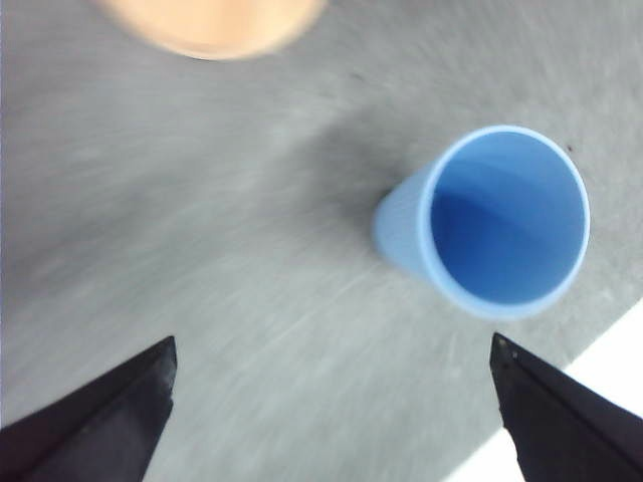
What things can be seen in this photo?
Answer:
A cup, part of a rounded object at the top edge, a flat surface, a white area in the corner and two dark gripper fingers.
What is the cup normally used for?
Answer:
It is normally used for holding drinks.
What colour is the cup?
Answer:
Light blue.
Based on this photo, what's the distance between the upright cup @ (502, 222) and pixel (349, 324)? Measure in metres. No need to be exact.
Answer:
0.12
